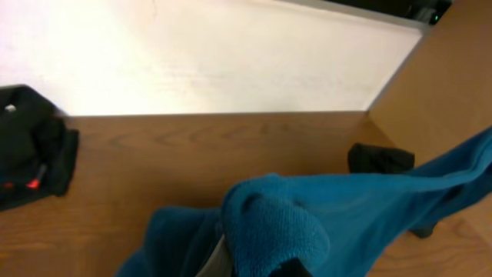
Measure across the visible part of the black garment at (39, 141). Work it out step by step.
Physical size ≈ 21.1 cm
Endpoints: (39, 95), (39, 198)
Apparent size = 198 - 95 = 103 px
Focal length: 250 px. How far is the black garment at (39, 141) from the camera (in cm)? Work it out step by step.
Depth = focal length * physical size / apparent size = 250 * 21.1 / 103 = 51.2 cm
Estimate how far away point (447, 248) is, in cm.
68.8
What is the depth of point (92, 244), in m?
0.464
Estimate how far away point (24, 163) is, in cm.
43.6
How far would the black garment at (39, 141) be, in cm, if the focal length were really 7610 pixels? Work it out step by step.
Depth = focal length * physical size / apparent size = 7610 * 21.1 / 103 = 1558.9 cm
